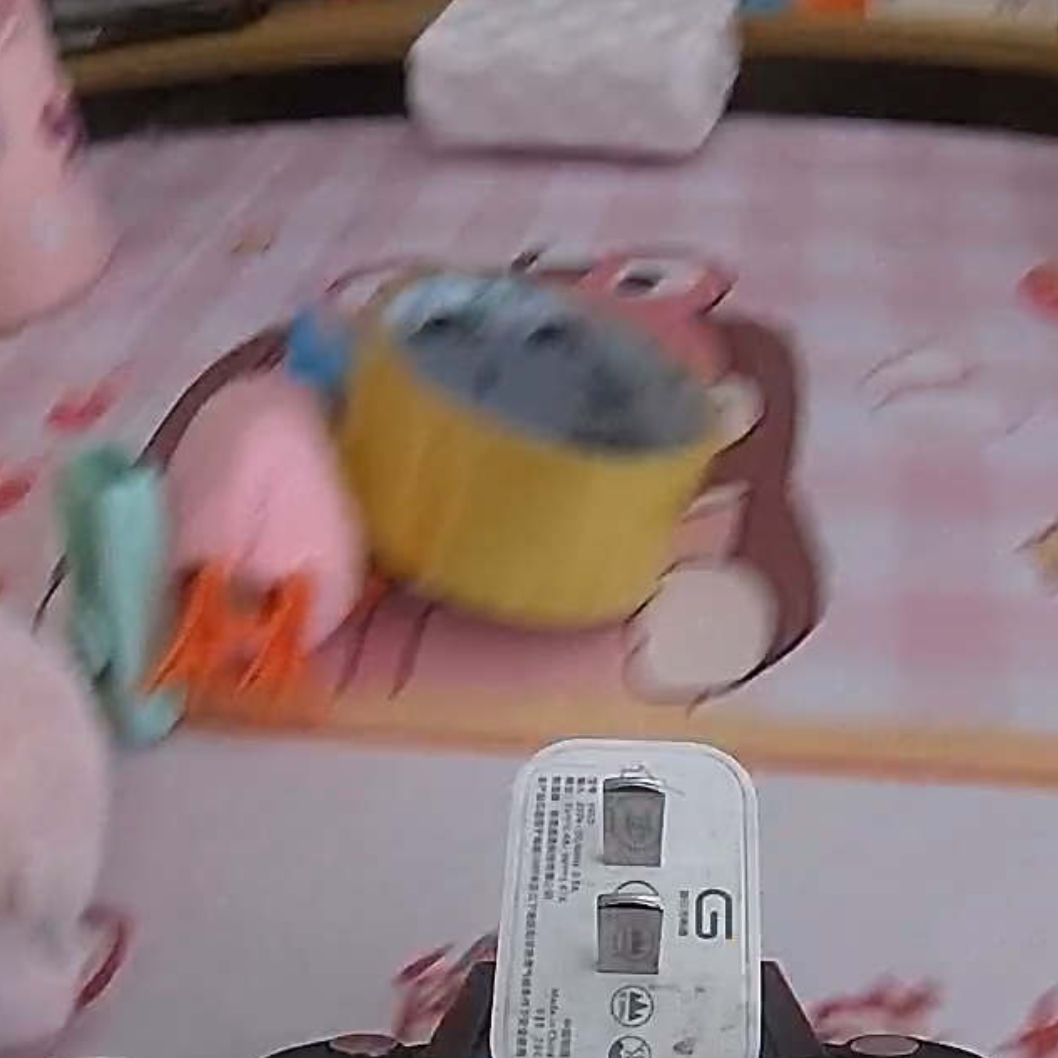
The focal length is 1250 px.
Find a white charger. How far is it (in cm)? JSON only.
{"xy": [625, 990], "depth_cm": 11.3}
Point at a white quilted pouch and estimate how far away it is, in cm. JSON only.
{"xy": [617, 62], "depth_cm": 42.2}
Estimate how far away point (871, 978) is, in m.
0.22
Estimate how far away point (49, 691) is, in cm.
20.7
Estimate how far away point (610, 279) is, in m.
0.40
